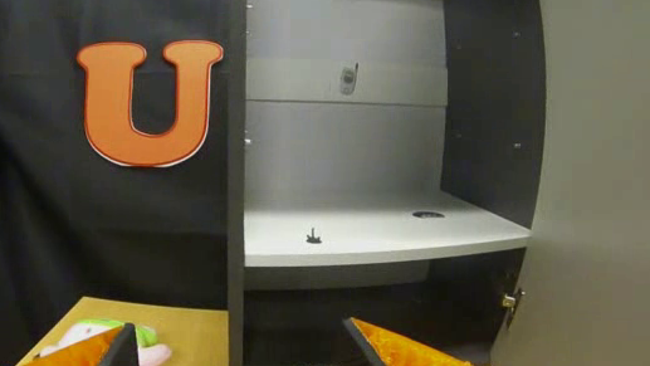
depth of the cabinet at x=370, y=99 relative to the light shelf at x=382, y=233, how much more
[A] 0.020 metres [B] 0.197 metres [C] 0.043 metres [D] 0.092 metres
-> B
Quick sanity check: the spot at pixel x=356, y=130 more than 1.3 metres out from the camera?
[A] No [B] Yes
-> A
which is nearer, the spot at pixel x=399, y=198 or the spot at pixel x=483, y=235
[A] the spot at pixel x=399, y=198 [B] the spot at pixel x=483, y=235
-> B
Does the spot at pixel x=551, y=316 lie beyond 0.2 metres of the camera?
[A] Yes [B] No
-> A
Range to the spot at pixel x=156, y=245?
[A] 0.425 metres [B] 0.741 metres
-> B
Determine the distance from the spot at pixel x=399, y=198 to the spot at pixel x=457, y=71.
[A] 0.450 metres [B] 0.249 metres [C] 0.138 metres
-> B
How far from the camera would you say the spot at pixel x=457, y=71 is?
[A] 0.163 metres [B] 0.314 metres [C] 0.084 metres [D] 0.607 metres
-> D
